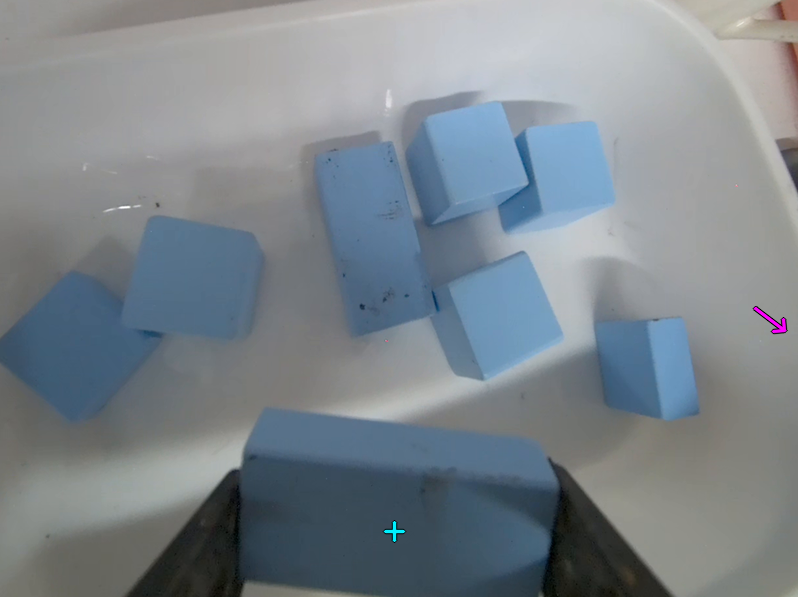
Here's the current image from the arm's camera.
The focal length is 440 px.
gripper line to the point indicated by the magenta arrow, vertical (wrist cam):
up by 0.2 in
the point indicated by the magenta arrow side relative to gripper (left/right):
right
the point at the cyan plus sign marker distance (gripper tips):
0.4 in
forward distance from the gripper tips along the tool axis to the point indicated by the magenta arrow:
1.7 in
